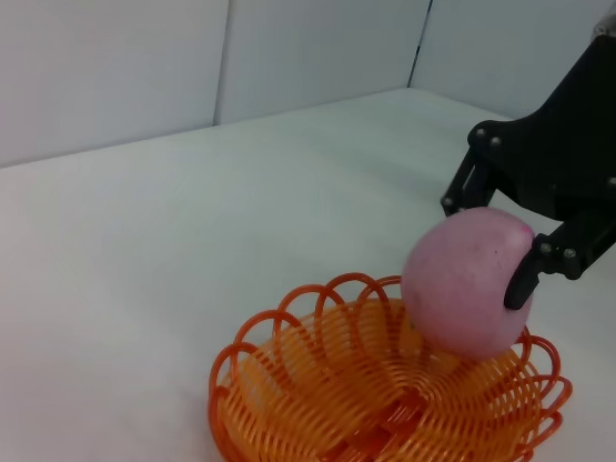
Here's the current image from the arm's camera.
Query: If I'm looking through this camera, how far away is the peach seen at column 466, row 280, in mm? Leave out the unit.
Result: 277
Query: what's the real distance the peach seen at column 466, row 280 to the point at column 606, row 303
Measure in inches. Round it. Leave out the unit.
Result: 9
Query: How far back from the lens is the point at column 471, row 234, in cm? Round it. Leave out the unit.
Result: 28
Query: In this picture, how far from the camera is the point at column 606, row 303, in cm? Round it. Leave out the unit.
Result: 45
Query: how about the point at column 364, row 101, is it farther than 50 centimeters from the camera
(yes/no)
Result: yes
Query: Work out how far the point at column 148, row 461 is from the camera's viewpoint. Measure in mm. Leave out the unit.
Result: 261
